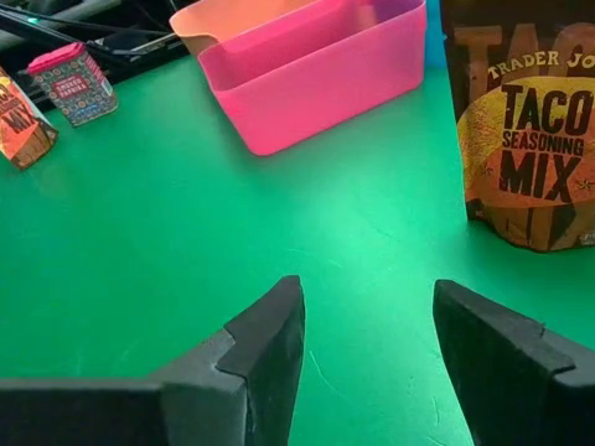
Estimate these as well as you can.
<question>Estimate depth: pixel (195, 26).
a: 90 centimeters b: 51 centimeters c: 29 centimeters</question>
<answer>b</answer>
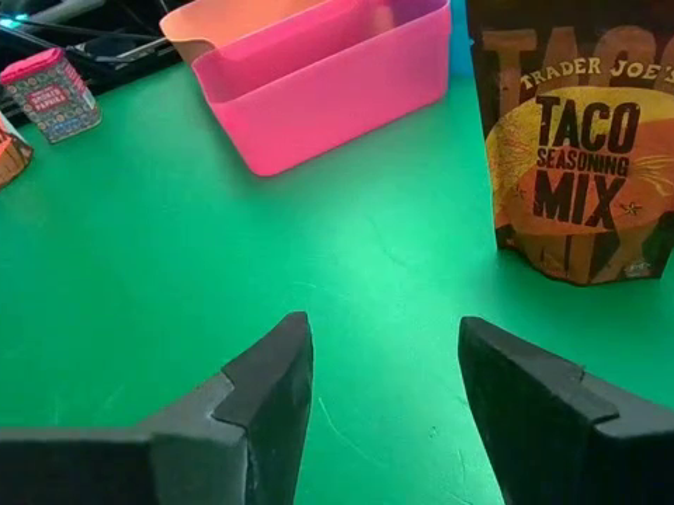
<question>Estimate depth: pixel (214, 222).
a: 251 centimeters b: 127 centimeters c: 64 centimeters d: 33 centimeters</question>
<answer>d</answer>
